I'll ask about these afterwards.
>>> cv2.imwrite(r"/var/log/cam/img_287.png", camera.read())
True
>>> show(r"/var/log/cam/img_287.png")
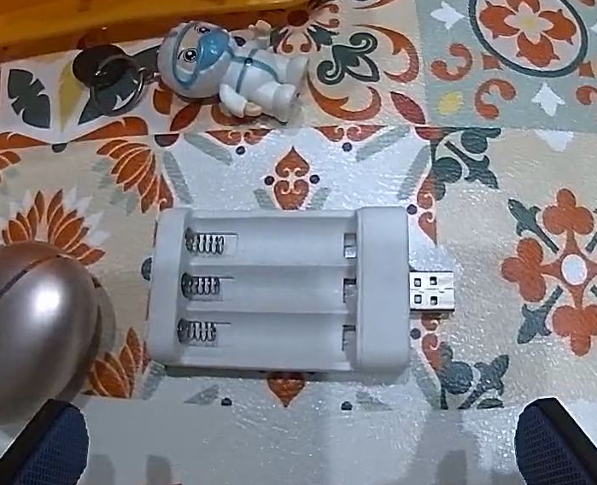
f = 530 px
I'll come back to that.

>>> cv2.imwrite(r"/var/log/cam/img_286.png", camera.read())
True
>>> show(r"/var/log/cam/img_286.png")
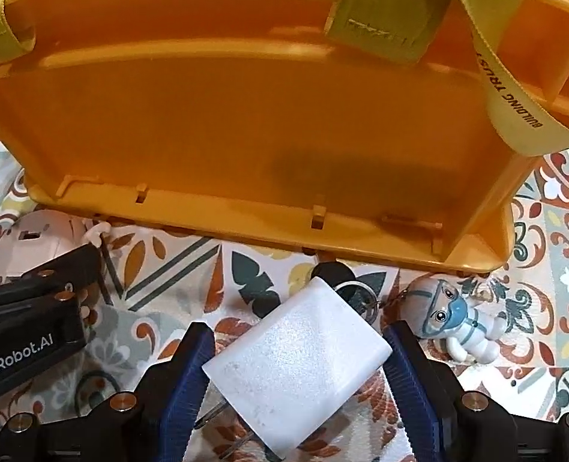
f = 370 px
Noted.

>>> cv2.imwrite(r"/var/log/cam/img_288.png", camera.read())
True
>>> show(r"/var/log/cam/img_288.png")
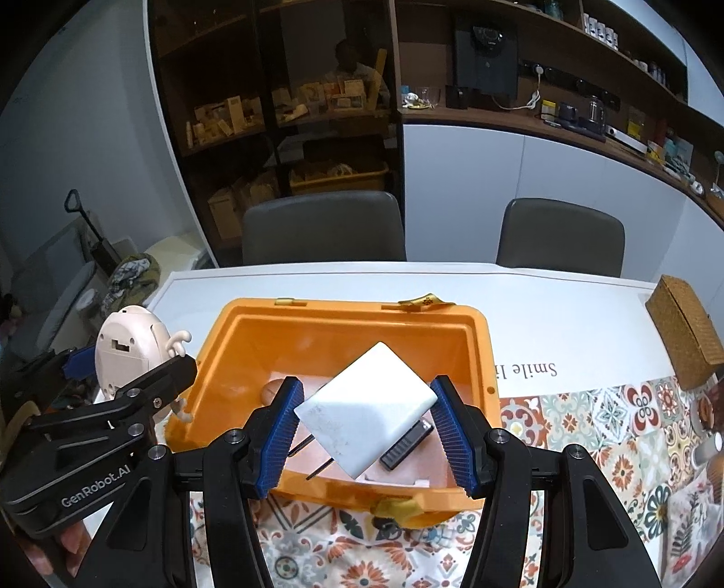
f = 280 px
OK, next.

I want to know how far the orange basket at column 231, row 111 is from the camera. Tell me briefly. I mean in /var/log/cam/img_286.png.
11.8 cm from the camera.

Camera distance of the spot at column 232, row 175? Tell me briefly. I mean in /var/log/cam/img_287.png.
Approximately 17.6 cm.

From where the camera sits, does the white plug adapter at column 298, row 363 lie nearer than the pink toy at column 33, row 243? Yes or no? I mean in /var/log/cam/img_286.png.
yes

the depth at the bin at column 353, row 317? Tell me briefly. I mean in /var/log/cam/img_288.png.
Approximately 29.1 cm.

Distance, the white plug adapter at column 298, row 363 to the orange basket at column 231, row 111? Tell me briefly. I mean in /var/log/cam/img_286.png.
About 8.2 cm.

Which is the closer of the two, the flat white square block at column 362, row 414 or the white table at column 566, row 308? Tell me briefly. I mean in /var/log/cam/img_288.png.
The flat white square block is in front.

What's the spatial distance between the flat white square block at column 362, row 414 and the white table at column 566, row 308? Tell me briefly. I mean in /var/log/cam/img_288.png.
Roughly 52.7 cm in a straight line.

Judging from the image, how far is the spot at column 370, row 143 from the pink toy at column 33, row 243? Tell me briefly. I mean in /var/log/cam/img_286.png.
Looks like 16.6 cm.

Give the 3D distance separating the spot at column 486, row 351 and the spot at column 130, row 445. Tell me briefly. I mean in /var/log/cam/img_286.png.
roughly 14.5 cm

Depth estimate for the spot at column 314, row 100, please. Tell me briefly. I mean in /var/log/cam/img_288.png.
The camera is 82.6 cm from the spot at column 314, row 100.

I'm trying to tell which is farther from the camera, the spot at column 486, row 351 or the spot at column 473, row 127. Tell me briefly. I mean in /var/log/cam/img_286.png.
I think the spot at column 486, row 351.

